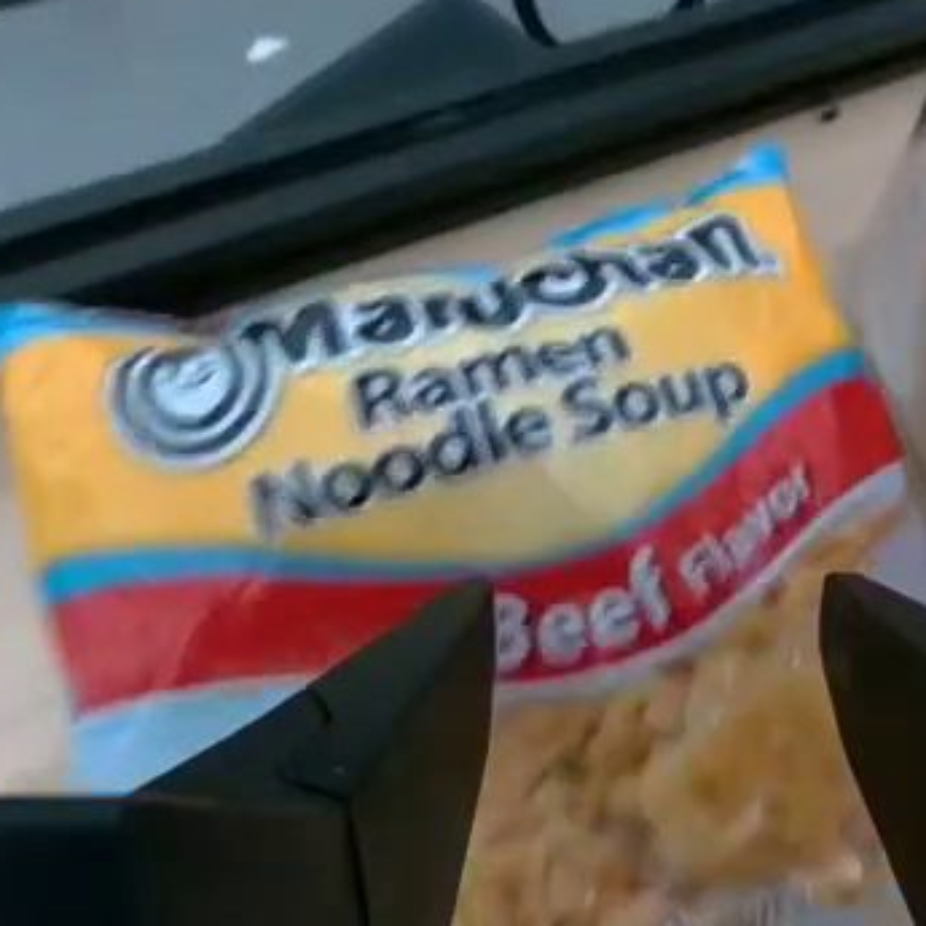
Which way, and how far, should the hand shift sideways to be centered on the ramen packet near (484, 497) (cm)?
Left: 2.2 centimetres.
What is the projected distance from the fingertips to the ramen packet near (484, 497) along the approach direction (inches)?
0.5 inches.
